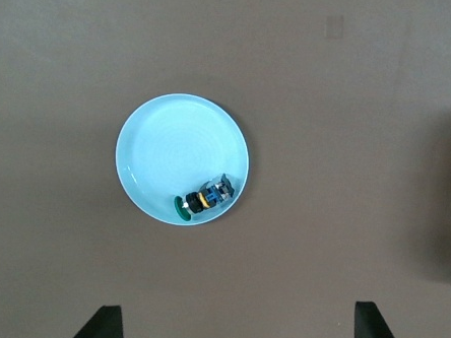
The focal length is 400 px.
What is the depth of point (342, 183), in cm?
55.7
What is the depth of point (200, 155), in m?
0.557
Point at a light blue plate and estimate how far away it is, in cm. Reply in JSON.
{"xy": [180, 140], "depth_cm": 55.3}
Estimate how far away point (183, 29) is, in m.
0.525
